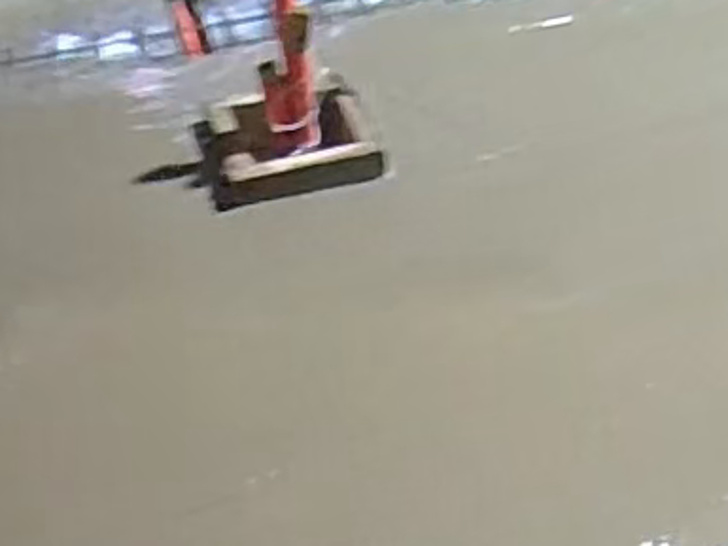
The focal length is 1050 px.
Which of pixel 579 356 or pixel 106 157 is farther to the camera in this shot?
pixel 106 157

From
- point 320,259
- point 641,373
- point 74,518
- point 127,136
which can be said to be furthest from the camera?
point 127,136

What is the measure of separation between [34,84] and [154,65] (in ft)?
0.446

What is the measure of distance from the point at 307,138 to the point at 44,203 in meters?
0.260

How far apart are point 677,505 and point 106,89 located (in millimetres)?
751

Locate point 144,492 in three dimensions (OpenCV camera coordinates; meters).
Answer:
(-0.167, 0.167, 0.789)

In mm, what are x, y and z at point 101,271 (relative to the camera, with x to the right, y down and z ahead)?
(-237, -2, 941)

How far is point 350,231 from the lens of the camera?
97.9cm

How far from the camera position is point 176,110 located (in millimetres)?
1111

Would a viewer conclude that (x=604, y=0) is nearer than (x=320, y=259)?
No

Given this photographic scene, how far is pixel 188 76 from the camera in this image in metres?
1.181

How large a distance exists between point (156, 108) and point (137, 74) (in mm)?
99

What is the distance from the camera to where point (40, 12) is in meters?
1.387

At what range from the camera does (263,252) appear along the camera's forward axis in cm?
96.3

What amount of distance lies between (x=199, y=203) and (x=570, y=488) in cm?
44.8

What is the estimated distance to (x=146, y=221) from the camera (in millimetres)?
989

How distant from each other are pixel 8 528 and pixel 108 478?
3.25 inches

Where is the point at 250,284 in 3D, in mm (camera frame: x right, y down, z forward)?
(-102, 10, 943)

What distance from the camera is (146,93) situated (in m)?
1.147

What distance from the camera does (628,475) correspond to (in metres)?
0.774

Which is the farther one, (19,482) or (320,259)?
(320,259)

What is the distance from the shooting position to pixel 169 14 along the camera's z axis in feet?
4.581

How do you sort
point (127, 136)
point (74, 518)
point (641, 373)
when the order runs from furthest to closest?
point (127, 136) > point (641, 373) > point (74, 518)
